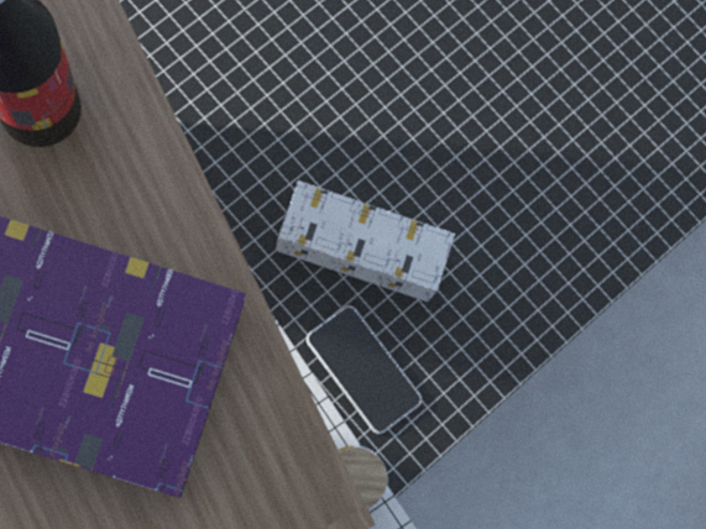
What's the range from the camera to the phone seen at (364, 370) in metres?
About 1.40 m.
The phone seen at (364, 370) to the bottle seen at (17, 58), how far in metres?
About 0.74 m.
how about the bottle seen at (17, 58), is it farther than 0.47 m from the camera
Yes.
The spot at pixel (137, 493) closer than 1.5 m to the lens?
Yes.
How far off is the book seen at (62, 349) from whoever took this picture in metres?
About 0.83 m.
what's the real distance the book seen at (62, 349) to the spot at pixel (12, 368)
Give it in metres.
About 0.04 m.
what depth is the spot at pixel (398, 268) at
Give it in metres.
About 1.37 m.
